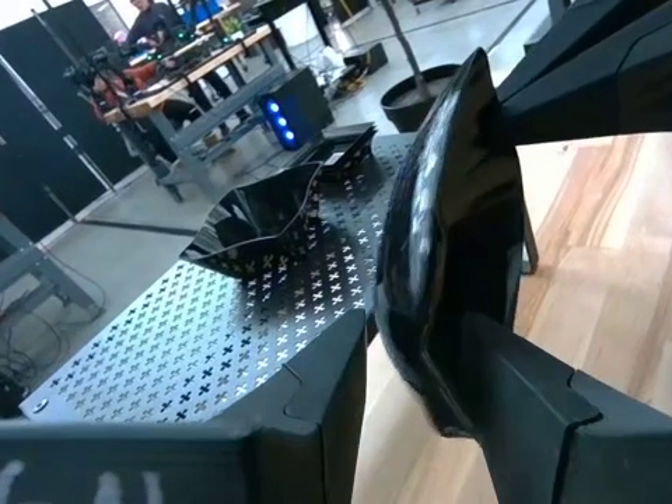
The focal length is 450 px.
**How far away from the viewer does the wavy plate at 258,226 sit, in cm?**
approx. 34.7 cm

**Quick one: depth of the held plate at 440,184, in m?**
approx. 0.102 m

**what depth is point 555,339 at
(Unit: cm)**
approx. 32.3 cm

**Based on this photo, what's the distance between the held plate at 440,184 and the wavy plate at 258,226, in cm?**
approx. 25.8 cm

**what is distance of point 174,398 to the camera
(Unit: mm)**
approx. 265 mm

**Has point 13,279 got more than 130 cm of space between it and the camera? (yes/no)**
yes

